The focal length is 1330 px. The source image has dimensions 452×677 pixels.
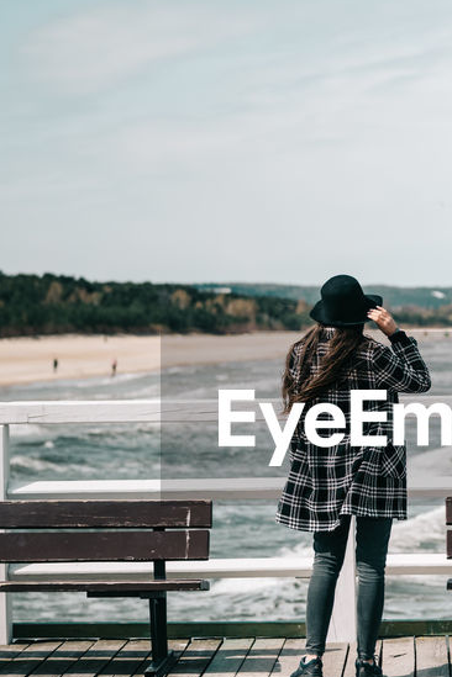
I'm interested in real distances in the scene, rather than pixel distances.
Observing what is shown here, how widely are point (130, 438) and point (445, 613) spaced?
30.8 metres

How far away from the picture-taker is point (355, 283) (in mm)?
5043

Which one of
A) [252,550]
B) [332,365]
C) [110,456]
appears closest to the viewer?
[332,365]

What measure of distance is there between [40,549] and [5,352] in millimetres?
69252

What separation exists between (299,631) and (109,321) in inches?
2640

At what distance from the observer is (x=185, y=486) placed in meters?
5.86

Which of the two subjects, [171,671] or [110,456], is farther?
[110,456]

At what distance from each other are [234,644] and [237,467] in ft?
107

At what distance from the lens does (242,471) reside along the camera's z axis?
3759 cm

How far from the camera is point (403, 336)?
198 inches

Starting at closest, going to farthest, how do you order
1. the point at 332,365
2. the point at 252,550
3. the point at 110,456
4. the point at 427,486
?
the point at 332,365, the point at 427,486, the point at 252,550, the point at 110,456

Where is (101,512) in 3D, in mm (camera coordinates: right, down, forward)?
(-507, 715, 5461)

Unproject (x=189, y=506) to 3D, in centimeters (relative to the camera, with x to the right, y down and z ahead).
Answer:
(-15, 69, 544)

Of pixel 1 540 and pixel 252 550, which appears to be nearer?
pixel 1 540

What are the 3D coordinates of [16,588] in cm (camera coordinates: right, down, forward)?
(-90, 108, 572)

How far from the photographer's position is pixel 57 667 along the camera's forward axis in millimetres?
5544

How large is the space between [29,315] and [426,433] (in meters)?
65.6

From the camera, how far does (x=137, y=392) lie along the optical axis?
6560cm

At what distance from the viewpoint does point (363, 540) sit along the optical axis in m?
5.14

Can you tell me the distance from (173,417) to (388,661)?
1.41 m

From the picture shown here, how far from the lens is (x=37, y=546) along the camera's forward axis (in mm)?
5529

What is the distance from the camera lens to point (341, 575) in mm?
5805
